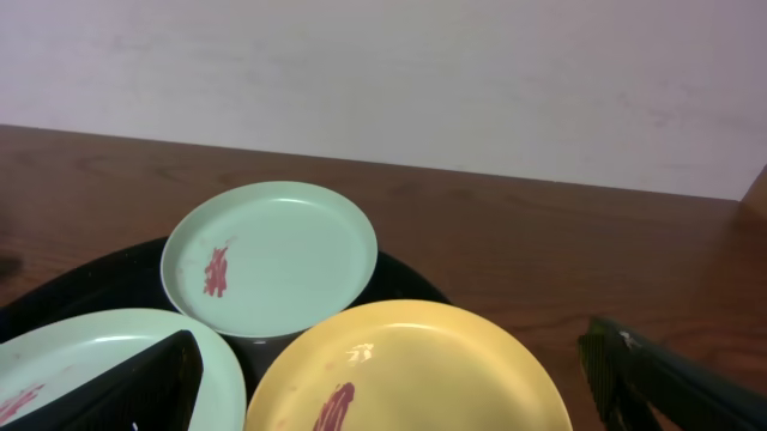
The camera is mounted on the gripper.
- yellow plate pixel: 420,347
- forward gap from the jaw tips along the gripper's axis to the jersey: No jersey visible.
